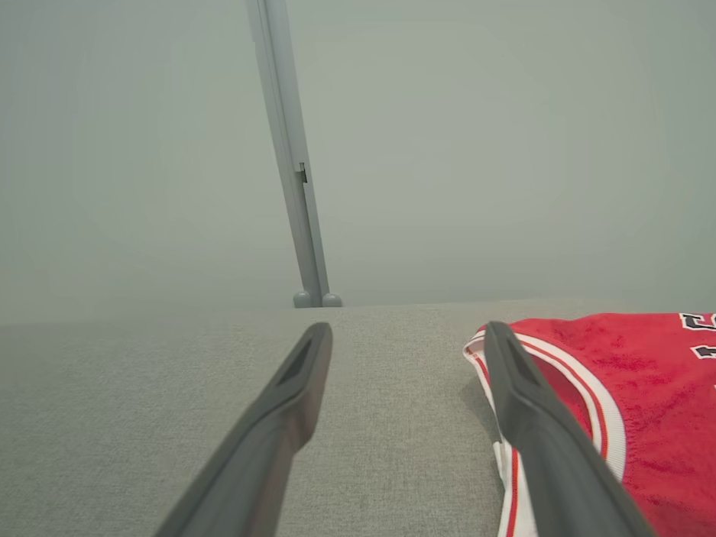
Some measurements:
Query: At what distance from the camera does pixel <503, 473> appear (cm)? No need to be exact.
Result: 21 cm
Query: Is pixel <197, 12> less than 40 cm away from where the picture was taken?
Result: No
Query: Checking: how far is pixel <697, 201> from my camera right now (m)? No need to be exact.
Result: 0.63 m
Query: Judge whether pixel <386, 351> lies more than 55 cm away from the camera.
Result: No
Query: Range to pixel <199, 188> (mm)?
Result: 776 mm
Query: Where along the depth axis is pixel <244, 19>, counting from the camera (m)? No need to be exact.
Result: 0.65 m
